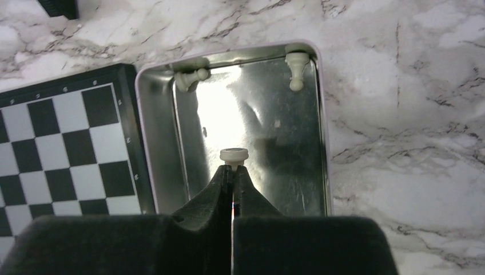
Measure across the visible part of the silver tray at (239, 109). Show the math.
True size: about 12.7 cm
Edges: (144, 144), (326, 127)
Size in the image = sqrt((326 - 144)^2 + (144 - 127)^2) = 183 px
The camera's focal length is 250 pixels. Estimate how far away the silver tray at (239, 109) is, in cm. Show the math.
Depth = focal length * true size / size in the image = 250 * 12.7 / 183 = 17.3 cm
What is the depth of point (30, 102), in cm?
22.3
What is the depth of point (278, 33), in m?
0.180
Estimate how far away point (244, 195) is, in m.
0.095
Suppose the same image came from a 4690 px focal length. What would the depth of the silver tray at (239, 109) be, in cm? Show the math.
Depth = focal length * true size / size in the image = 4690 * 12.7 / 183 = 325.5 cm
